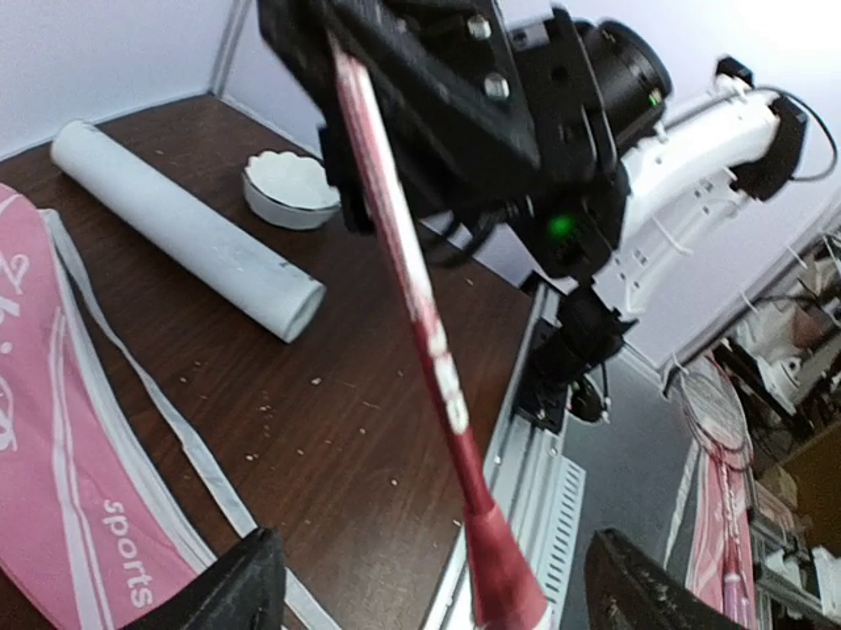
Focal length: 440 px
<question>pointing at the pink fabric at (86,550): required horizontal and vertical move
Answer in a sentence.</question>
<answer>To line the gripper up with the pink fabric at (86,550), it should move 8.7 inches left and 4.8 inches down.</answer>
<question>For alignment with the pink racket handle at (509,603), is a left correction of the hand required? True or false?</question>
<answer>False.</answer>
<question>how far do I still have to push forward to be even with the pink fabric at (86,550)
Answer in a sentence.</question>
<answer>Looking down the gripper's axis, the fingertips are behind the pink fabric at (86,550) by 2.2 inches.</answer>
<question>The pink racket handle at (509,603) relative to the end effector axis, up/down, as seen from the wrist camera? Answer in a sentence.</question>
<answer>Measured in the wrist cam image, the pink racket handle at (509,603)'s vertical distance from the end effector's aim line is 0.8 inches down.</answer>
